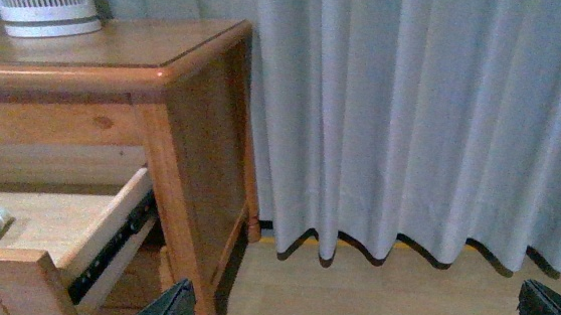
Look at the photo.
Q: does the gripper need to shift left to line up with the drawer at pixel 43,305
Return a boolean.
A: true
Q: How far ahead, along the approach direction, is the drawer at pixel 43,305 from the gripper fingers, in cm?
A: 16.2
